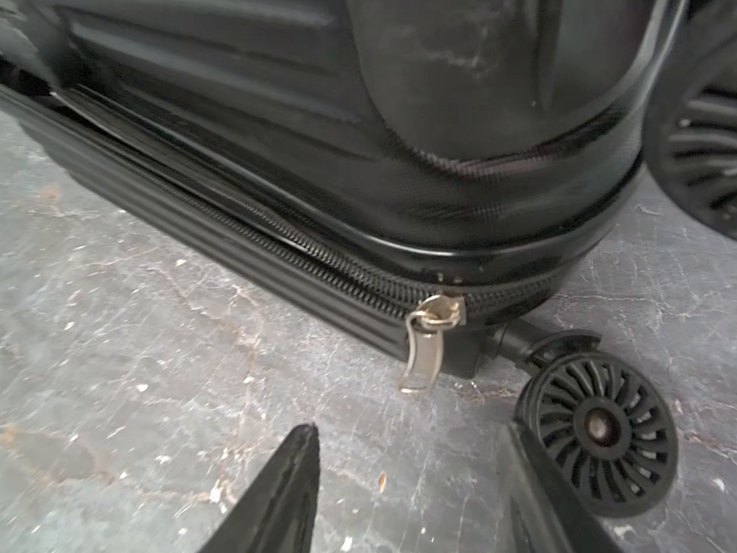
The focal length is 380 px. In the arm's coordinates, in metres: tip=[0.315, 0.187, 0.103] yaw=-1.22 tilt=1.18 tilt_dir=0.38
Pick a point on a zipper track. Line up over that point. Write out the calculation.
Zipper track: pixel (286, 236)
Spot straight below the gripper: (426, 514)
Offset right in the picture ≈ -0.043 m
Offset up in the picture ≈ 0.062 m
Picture right, in the arm's axes = (cos(yaw), sin(yaw)) = (cos(-1.22), sin(-1.22)) = (0.344, -0.939)
Picture up, in the arm's axes = (-sin(yaw), cos(yaw)) = (0.939, 0.344)
Move = offset right × picture right + offset up × picture up = -0.043 × (0.344, -0.939) + 0.062 × (0.939, 0.344) = (0.043, 0.062) m
Target = tip + move = (0.315, 0.187) + (0.043, 0.062) = (0.358, 0.249) m
Distance to move = √(0.043² + 0.062²) = 0.075 m
Lined up before the move (within 0.02 m)? 0.075 ≥ 0.02, so no
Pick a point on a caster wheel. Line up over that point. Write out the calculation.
Caster wheel: pixel (602, 432)
Spot straight below the gripper: (426, 514)
Offset right in the picture ≈ 0.072 m
Offset up in the picture ≈ 0.022 m
Picture right, in the arm's axes = (cos(yaw), sin(yaw)) = (cos(-1.22), sin(-1.22)) = (0.344, -0.939)
Picture up, in the arm's axes = (-sin(yaw), cos(yaw)) = (0.939, 0.344)
Move = offset right × picture right + offset up × picture up = 0.072 × (0.344, -0.939) + 0.022 × (0.939, 0.344) = (0.045, -0.060) m
Target = tip + move = (0.315, 0.187) + (0.045, -0.060) = (0.360, 0.127) m
Distance to move = √(0.045² + (-0.060)²) = 0.075 m
Lined up before the move (within 0.02 m)? 0.075 ≥ 0.02, so no
